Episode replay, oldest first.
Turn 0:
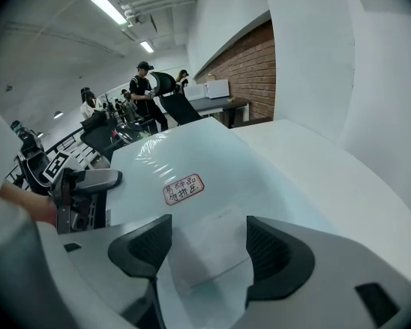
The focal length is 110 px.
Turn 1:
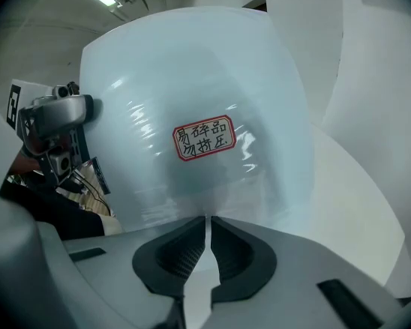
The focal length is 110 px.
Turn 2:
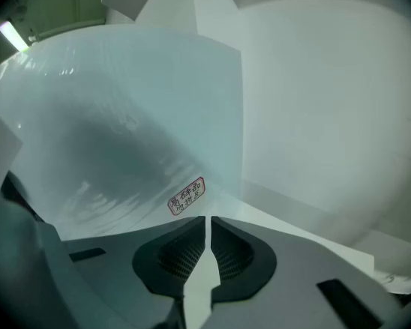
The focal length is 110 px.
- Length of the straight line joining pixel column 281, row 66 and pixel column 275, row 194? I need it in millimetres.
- That's roughly 459 mm.
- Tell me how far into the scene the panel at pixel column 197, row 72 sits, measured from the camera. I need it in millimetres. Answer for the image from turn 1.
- Looks like 88 mm.
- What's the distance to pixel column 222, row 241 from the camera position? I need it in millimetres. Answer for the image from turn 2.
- 88 mm or so.
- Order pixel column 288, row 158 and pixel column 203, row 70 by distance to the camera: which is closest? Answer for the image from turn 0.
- The closer one is pixel column 288, row 158.
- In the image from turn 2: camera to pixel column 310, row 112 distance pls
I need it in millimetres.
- The depth is 217 mm.
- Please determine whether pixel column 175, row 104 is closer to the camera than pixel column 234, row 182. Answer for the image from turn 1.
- Yes
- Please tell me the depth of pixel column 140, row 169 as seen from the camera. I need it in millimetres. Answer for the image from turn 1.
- Roughly 103 mm from the viewpoint.
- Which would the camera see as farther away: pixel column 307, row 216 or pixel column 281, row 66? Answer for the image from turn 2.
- Pixel column 307, row 216 is the more distant one.
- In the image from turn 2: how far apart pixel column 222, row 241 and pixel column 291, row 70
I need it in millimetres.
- It comes to 394 mm.
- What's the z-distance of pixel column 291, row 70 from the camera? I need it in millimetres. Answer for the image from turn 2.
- 195 mm from the camera.
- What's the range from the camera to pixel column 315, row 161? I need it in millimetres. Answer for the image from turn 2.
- 261 mm or so.
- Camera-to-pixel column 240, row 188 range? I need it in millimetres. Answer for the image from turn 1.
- Pixel column 240, row 188 sits about 120 mm away.
